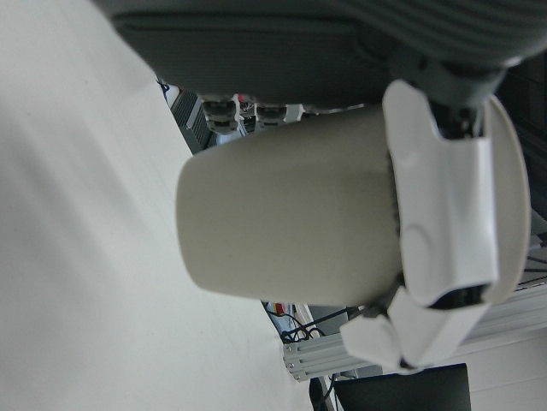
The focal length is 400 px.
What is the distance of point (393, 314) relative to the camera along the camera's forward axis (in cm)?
9.6

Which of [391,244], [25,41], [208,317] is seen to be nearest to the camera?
[391,244]

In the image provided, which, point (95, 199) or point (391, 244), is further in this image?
point (95, 199)

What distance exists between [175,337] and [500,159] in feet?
1.06

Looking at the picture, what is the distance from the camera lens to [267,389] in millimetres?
565

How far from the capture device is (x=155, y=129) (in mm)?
444

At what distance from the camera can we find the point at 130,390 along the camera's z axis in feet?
0.90

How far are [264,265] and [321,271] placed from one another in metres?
0.02

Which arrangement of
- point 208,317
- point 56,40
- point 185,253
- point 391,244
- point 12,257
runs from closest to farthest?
point 391,244 → point 185,253 → point 12,257 → point 56,40 → point 208,317

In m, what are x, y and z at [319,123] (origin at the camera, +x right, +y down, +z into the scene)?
(0.013, -0.023, 0.115)

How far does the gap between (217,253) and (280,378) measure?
593mm

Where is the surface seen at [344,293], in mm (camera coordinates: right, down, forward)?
(20, 25, 111)

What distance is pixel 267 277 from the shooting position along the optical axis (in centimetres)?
11.8

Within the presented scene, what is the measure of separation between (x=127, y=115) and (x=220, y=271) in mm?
312

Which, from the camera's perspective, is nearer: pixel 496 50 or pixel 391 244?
pixel 496 50

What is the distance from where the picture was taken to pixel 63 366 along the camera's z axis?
224 mm

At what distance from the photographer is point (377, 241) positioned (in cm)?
10.3

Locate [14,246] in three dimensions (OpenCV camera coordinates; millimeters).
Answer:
(-142, 23, 215)

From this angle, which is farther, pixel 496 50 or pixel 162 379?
pixel 162 379

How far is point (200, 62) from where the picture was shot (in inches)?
3.41

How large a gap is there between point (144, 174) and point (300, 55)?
0.33 meters

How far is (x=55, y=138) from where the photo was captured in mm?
274
